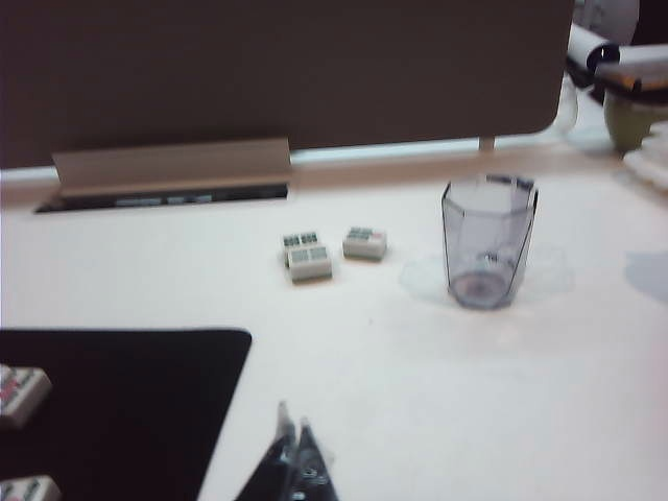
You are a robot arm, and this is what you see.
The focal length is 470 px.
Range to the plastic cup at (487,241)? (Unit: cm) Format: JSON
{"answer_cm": 41}
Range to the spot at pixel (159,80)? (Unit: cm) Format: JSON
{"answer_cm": 71}
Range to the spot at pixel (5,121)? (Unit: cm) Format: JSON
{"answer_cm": 74}
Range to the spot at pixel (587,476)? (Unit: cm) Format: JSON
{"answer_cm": 30}
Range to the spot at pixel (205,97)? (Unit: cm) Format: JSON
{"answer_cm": 72}
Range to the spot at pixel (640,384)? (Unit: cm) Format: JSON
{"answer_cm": 36}
